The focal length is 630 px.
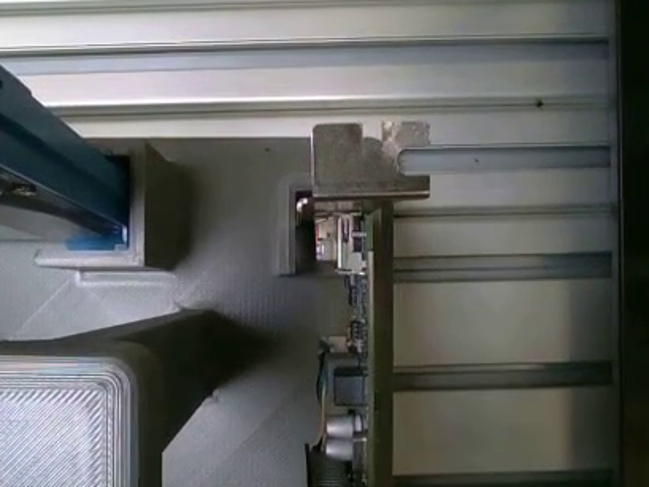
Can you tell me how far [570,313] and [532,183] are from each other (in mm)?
49

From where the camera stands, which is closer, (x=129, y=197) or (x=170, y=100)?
(x=129, y=197)

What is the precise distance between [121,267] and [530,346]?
0.15 metres

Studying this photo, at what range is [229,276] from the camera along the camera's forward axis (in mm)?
220

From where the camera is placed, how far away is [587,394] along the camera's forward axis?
9.02 inches

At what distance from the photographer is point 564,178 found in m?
0.23

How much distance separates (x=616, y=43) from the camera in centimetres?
22.2

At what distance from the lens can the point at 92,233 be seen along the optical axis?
0.18 metres

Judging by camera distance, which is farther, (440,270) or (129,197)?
(440,270)

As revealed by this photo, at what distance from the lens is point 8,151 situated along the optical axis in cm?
11.0

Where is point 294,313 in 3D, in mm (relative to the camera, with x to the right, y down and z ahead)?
(-11, 25, 221)

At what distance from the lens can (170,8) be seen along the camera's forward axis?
0.765ft

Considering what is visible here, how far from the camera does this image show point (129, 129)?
0.23 metres

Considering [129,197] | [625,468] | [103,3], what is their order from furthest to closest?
[103,3], [625,468], [129,197]

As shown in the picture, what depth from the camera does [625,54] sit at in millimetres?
221

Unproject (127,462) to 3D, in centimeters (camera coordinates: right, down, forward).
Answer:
(-2.6, 2.9, 7.9)

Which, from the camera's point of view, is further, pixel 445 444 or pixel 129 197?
pixel 445 444

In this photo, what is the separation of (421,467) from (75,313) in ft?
0.45

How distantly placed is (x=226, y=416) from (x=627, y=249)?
149mm

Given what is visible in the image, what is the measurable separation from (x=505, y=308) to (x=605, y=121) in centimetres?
7.8

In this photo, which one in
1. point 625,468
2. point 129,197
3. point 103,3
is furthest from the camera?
point 103,3

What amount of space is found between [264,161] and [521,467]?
0.14 m

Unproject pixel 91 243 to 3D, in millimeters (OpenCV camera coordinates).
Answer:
(-71, 0, 187)
